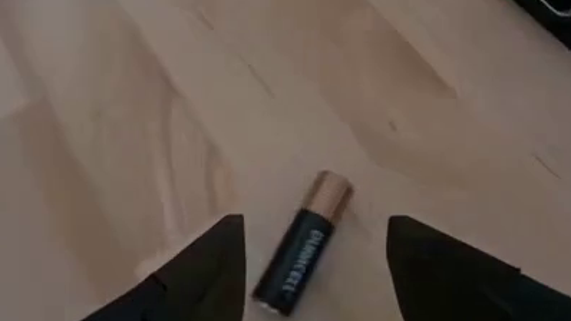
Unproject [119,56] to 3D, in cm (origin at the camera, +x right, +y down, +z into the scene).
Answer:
(-6.7, -4.2, 18.6)

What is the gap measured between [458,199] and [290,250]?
0.06 metres

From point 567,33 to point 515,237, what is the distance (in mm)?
95

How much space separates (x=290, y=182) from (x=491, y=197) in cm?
7.2

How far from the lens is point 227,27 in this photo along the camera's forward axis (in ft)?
0.64

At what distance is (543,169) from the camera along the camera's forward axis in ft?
0.56

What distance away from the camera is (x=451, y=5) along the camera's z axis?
0.20m

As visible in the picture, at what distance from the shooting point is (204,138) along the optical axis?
172 millimetres

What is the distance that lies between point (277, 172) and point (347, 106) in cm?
3.9

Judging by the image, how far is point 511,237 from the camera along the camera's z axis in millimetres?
161

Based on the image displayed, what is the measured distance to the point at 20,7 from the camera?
19.4 centimetres

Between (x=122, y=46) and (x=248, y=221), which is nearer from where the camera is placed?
(x=248, y=221)

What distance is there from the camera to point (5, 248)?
15.3cm

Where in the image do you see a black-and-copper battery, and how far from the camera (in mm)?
[300, 260], 150 mm

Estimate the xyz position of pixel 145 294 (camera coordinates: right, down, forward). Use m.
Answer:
(-0.020, 0.019, 0.067)

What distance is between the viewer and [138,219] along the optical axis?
0.520 feet

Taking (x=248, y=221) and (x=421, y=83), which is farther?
(x=421, y=83)

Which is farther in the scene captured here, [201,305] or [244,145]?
[244,145]
